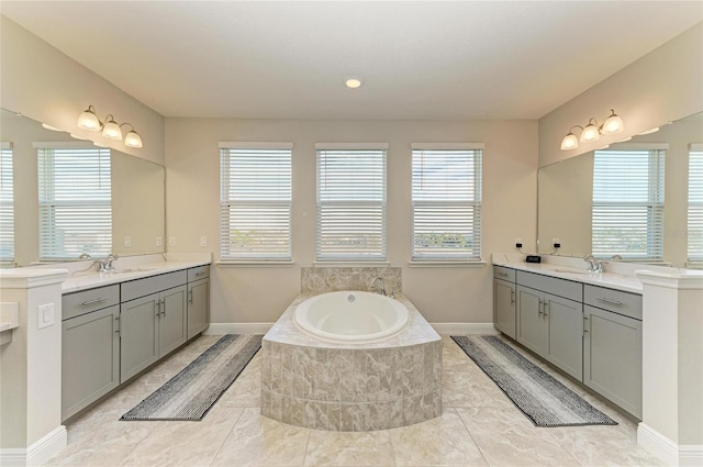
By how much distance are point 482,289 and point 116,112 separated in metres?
4.52

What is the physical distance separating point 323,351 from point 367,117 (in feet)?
9.03

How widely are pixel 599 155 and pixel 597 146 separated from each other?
12 cm

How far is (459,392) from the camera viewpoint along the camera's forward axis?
2.32 m

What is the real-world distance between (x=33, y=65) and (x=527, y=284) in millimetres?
4634

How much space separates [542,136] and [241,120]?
12.3ft

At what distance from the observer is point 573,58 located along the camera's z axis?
240 centimetres

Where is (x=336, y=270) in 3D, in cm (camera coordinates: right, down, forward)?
(-18, 46, 364)

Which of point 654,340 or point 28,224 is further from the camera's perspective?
point 28,224

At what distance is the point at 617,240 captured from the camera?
2621mm

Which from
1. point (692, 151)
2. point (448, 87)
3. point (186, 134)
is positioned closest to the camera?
point (692, 151)

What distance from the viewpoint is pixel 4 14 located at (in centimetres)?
196

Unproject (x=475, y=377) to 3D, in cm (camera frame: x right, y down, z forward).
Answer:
(109, 127, 258)

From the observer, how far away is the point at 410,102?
3178 millimetres

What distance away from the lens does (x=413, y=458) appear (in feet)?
5.36

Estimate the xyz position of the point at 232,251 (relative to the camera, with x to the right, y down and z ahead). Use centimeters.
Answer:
(-149, 22, 367)

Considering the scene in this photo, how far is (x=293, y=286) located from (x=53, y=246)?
2197 mm

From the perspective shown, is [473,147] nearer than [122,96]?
No

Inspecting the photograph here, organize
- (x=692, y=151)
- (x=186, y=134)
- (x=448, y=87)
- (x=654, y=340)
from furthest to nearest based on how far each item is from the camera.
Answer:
(x=186, y=134) → (x=448, y=87) → (x=692, y=151) → (x=654, y=340)

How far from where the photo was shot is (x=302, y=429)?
1886 mm

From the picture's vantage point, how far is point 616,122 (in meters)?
2.58

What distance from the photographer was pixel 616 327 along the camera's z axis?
81.1 inches

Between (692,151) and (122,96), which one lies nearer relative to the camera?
(692,151)
